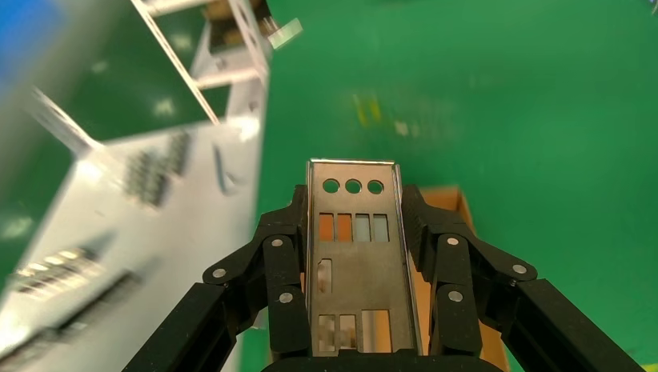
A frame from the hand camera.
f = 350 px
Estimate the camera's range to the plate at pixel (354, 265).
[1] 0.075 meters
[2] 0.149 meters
2
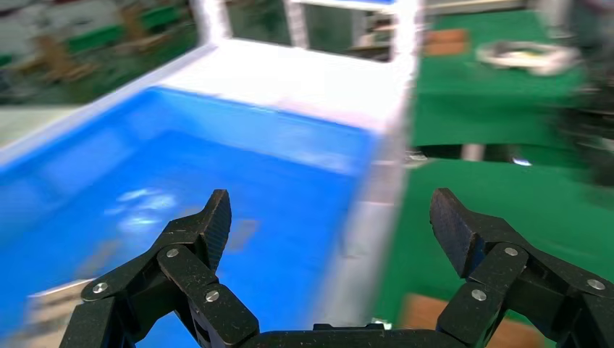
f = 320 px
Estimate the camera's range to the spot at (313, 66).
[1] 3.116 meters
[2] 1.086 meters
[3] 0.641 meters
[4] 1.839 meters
3
